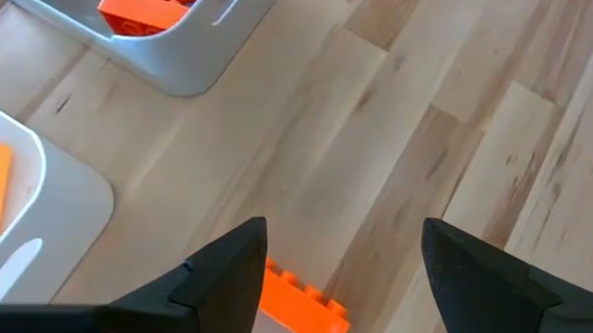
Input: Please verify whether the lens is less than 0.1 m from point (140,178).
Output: no
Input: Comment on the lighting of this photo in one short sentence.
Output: The scene is brightly and fairly evenly lit.
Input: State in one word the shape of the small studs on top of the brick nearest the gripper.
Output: Round
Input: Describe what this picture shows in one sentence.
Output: A black two-fingered gripper is over a wood-look surface with an orange toy brick by its left finger and two pale bins holding orange pieces at the left side.
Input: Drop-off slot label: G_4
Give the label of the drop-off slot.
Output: The drop-off slot is labelled G_4.
